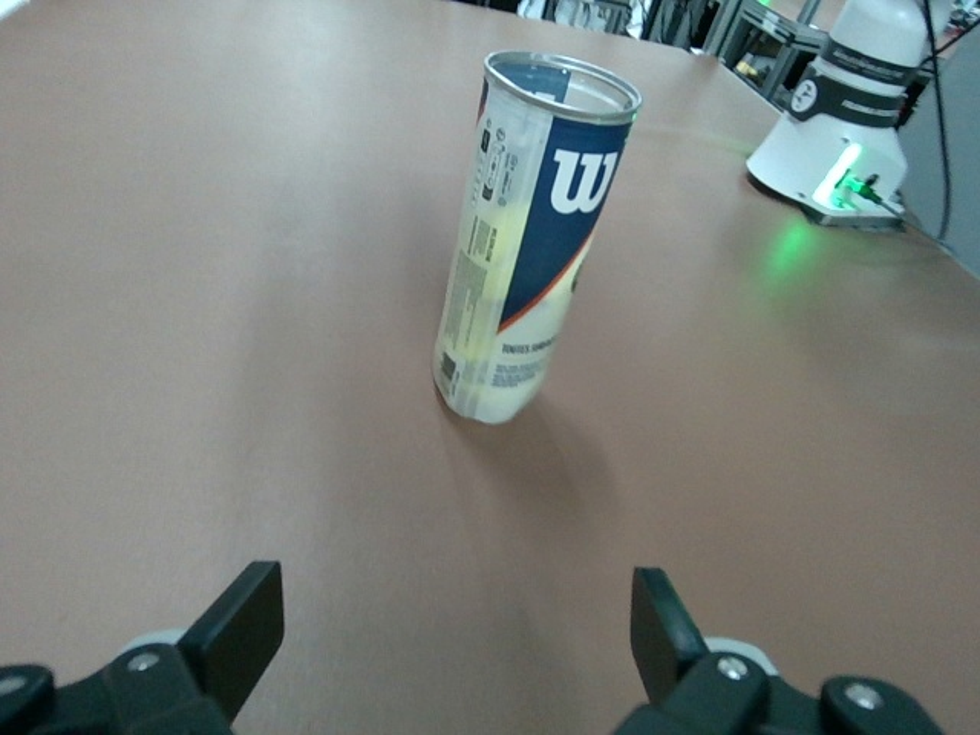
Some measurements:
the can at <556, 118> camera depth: 26.4 centimetres
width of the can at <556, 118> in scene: 7.0 centimetres
